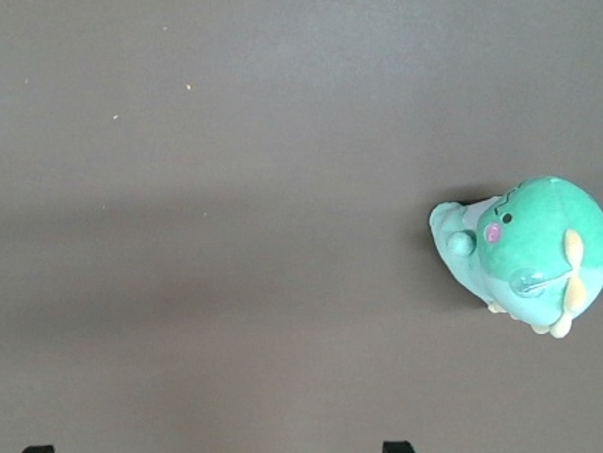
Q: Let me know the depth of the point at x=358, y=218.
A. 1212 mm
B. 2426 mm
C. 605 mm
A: C. 605 mm
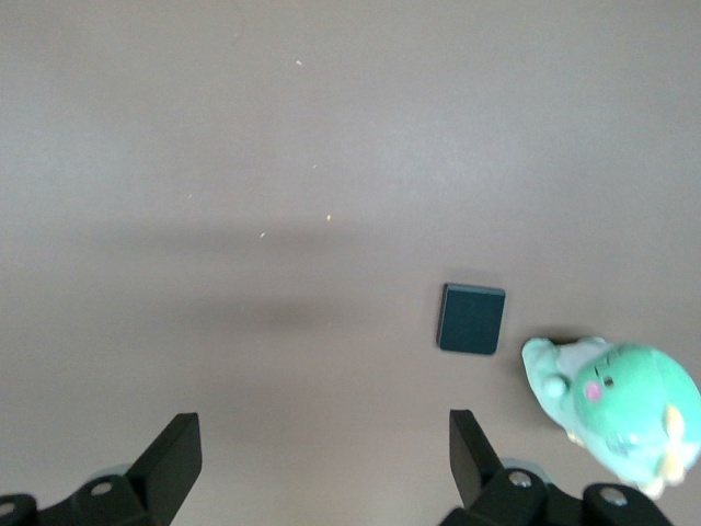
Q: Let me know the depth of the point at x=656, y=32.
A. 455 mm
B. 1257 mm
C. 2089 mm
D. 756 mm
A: A. 455 mm
